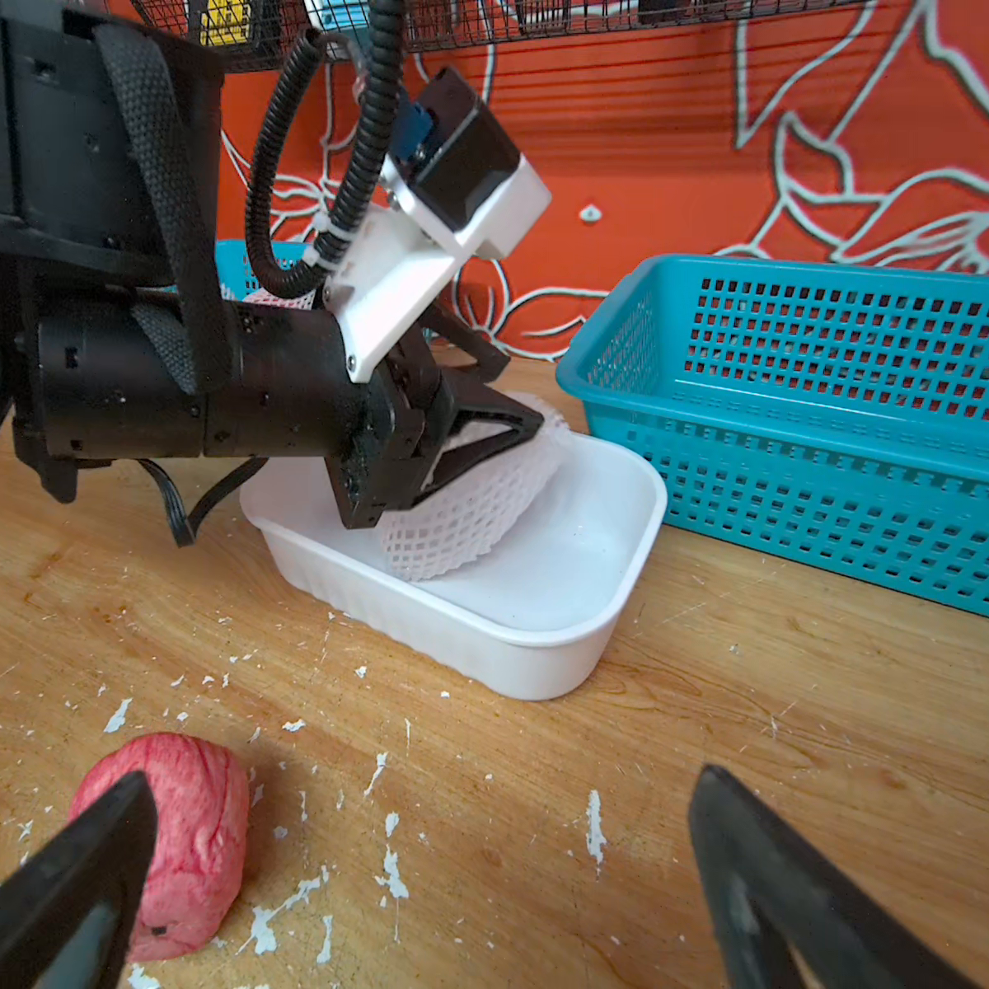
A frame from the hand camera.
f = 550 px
In this photo, the way the white tray at <507, 637> must go, left or right, to reach the bare red-pink apple at <173, 839> is left.
In image terms, the vertical direction the white tray at <507, 637> must move to reach the bare red-pink apple at <173, 839> is down.
